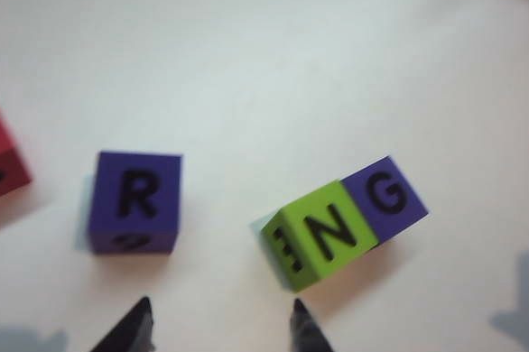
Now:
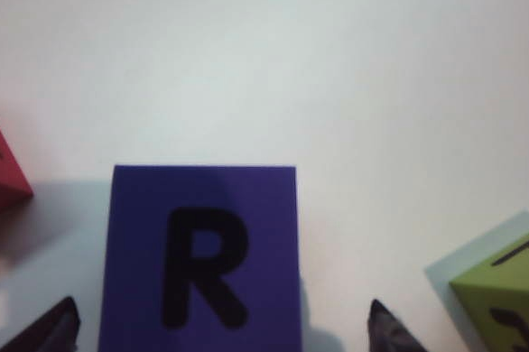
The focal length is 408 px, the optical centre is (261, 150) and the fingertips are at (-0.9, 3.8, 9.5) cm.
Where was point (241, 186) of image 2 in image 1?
[157, 162]
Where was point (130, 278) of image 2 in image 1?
[105, 195]
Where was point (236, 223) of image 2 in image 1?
[154, 176]
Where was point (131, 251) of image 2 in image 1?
[106, 184]
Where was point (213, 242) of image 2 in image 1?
[143, 183]
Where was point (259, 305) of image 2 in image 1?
[162, 209]
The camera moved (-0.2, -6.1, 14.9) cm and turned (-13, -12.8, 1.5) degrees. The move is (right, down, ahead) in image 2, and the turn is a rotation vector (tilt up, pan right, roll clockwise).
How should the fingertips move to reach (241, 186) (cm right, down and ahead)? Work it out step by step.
In image 1: (157, 162)
Lens distortion: small
Without the rotation = (157, 162) rotated by (13, 12.8, -1.5) degrees = (249, 71)
Shift in y = 71 - 186 = -115 px
Pixels from centre = 71 - 150 = -79 px
Depth = (focal length × move down - pixels from centre × move ahead) / shift = (408 × (-6.1) - (-79) × 14.9) / (-115) = (-2488.8 - (-1177.1)) / (-115) = -1311.7 / (-115) = 11.4 cm
Right of the camera = (x - centre x) × depth / focal length = (241 - 261) × 11.4 / 408 = -0.6 cm
Down from the camera = (y - centre y) × depth / focal length = (186 - 150) × 11.4 / 408 = 1.0 cm
Offset = (right, down, depth) - fingertips = (-0.6, 1.0, 11.4) - (-0.9, 3.8, 9.5) = (0.3, -2.8, 1.9) cm
Would closing now pinch that exact spot? no
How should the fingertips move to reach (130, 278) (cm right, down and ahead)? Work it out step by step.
In image 1: (105, 195)
Lens distortion: small
Without the rotation = (105, 195) rotated by (13, 12.8, -1.5) degrees = (203, 104)
Shift in y = 104 - 278 = -174 px
Pixels from centre = 104 - 150 = -46 px
Depth = (focal length × move down - pixels from centre × move ahead) / shift = (408 × (-6.1) - (-46) × 14.9) / (-174) = (-2488.8 - (-685.4)) / (-174) = -1803.4 / (-174) = 10.4 cm
Right of the camera = (x - centre x) × depth / focal length = (130 - 261) × 10.4 / 408 = -3.3 cm
Down from the camera = (y - centre y) × depth / focal length = (278 - 150) × 10.4 / 408 = 3.3 cm
Offset = (right, down, depth) - fingertips = (-3.3, 3.3, 10.4) - (-0.9, 3.8, 9.5) = (-2.4, -0.5, 0.9) cm
Would closing now pinch that exact spot? maybe
